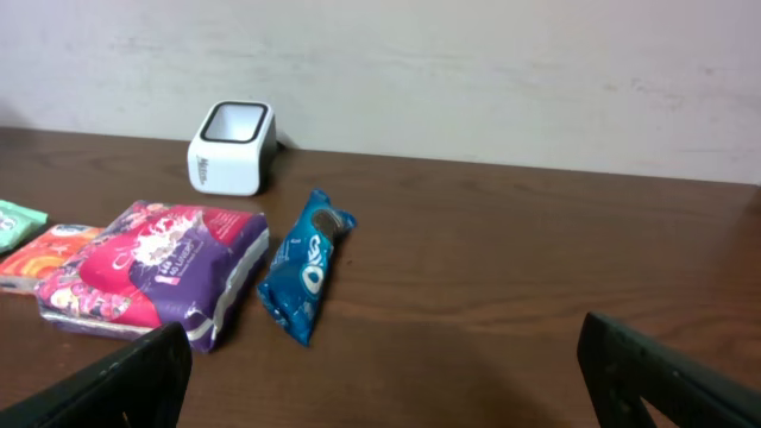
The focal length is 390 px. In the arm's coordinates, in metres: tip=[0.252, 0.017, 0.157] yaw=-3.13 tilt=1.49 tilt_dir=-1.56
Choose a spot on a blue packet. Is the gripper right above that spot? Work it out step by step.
Blue packet: at (289, 290)
Spot straight below the gripper: below the image
Gap right in the image ≈ -0.064 m
Gap up in the image ≈ 0.165 m
Image right, in the arm's axes = (cos(yaw), sin(yaw)) = (cos(-3.13), sin(-3.13)) = (-1.000, -0.012)
Image up, in the arm's axes = (-sin(yaw), cos(yaw)) = (0.012, -1.000)
Move = gap right × image right + gap up × image up = -0.064 × (-1.000, -0.012) + 0.165 × (0.012, -1.000) = (0.066, -0.164) m
New position = tip + move = (0.252, 0.017) + (0.066, -0.164) = (0.318, -0.147) m
Distance to move = √(0.066² + (-0.164)²) = 0.177 m
Lined up (within 0.02 m)? 0.177 ≥ 0.02, so no
